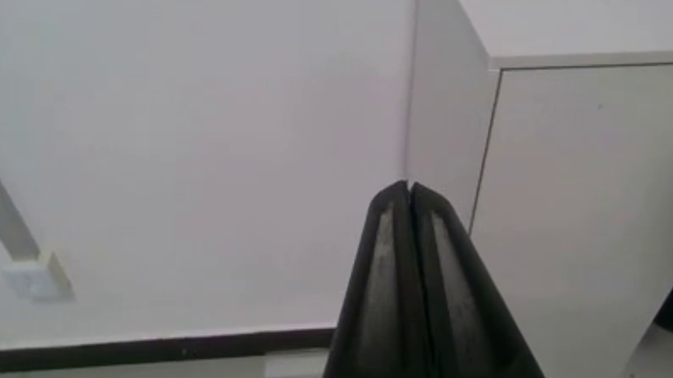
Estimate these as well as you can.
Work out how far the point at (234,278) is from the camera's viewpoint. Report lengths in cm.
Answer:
The camera is 80 centimetres from the point at (234,278).
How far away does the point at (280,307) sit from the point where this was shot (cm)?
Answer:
About 86 centimetres.
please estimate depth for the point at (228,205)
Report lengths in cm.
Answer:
72 centimetres from the camera.
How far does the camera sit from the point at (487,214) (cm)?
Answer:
Around 42 centimetres.
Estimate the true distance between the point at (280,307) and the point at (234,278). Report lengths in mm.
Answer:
The distance is about 96 millimetres.
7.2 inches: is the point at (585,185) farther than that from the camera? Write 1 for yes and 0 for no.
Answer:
1
